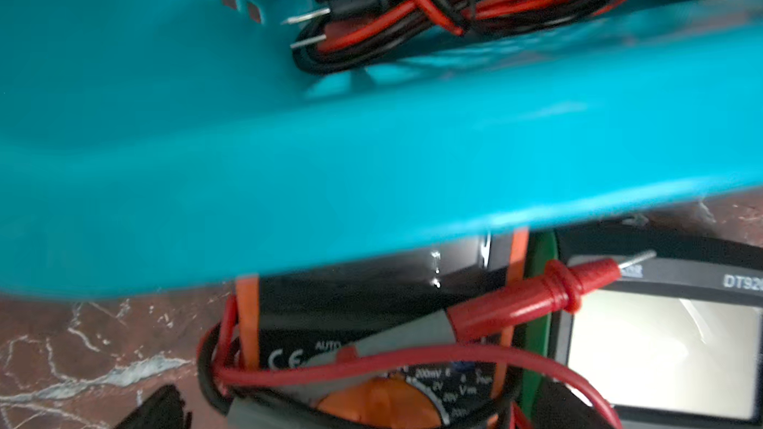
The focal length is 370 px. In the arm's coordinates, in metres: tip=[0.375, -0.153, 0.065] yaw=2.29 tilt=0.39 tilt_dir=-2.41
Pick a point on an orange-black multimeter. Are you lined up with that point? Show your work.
Orange-black multimeter: at (381, 400)
Where the gripper would land: (360, 398)
Error right in the picture: about 0.006 m
Error up in the picture: about -0.004 m
Picture right, in the arm's axes = (cos(yaw), sin(yaw)) = (cos(2.29), sin(2.29)) = (-0.659, 0.752)
Picture up, in the arm's axes = (-sin(yaw), cos(yaw)) = (-0.752, -0.659)
Move = error right * picture right + error up * picture up = 0.006 * (-0.659, 0.752) + (-0.004) * (-0.752, -0.659) = (-0.001, 0.007) m
Target = tip + move = (0.375, -0.153) + (-0.001, 0.007) = (0.374, -0.146) m
Distance to move = sqrt((-0.001)^2 + 0.007^2) = 0.007 m
Lined up (within 0.02 m)? 0.007 < 0.02, so yes
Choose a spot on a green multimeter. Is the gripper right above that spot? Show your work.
Green multimeter: at (675, 358)
Where the gripper would land: (360, 398)
Error right in the picture: about 0.101 m
Error up in the picture: about -0.001 m
Picture right, in the arm's axes = (cos(yaw), sin(yaw)) = (cos(2.29), sin(2.29)) = (-0.659, 0.752)
Picture up, in the arm's axes = (-sin(yaw), cos(yaw)) = (-0.752, -0.659)
Move = error right * picture right + error up * picture up = 0.101 * (-0.659, 0.752) + (-0.001) * (-0.752, -0.659) = (-0.066, 0.077) m
Target = tip + move = (0.375, -0.153) + (-0.066, 0.077) = (0.309, -0.076) m
Distance to move = sqrt((-0.066)^2 + 0.077^2) = 0.101 m
Lined up (within 0.02 m)? 0.101 >= 0.02, so no
